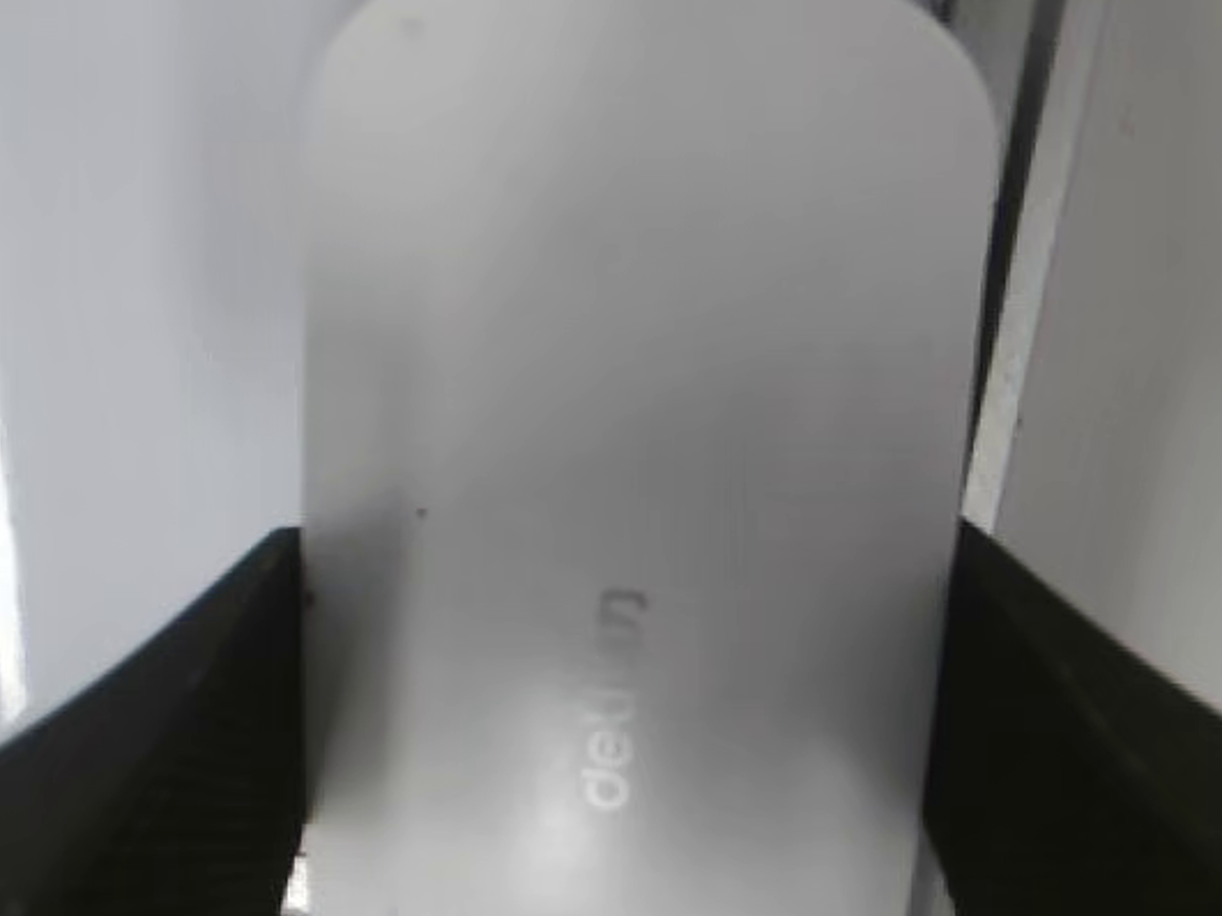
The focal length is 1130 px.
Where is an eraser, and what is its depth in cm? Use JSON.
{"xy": [631, 309], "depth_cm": 10.3}
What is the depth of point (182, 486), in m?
0.170
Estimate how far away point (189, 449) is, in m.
0.168
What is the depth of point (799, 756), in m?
0.109
